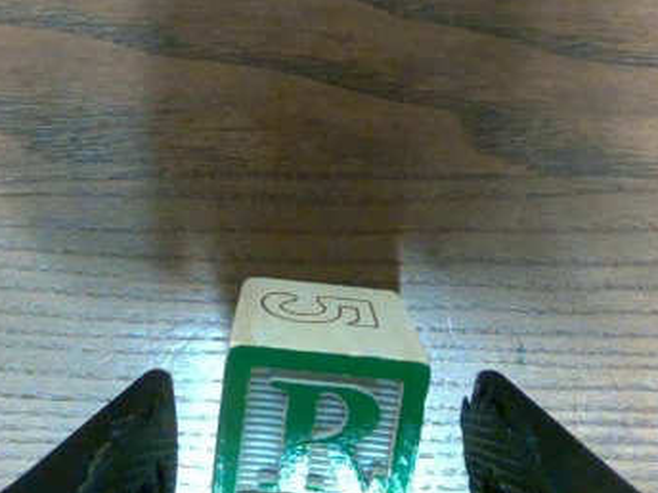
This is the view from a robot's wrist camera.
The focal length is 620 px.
To aim at the block at x=326, y=381, where should the TCP go, across and up or down (cm)?
=> 0 centimeters to the right / 1 centimeter up
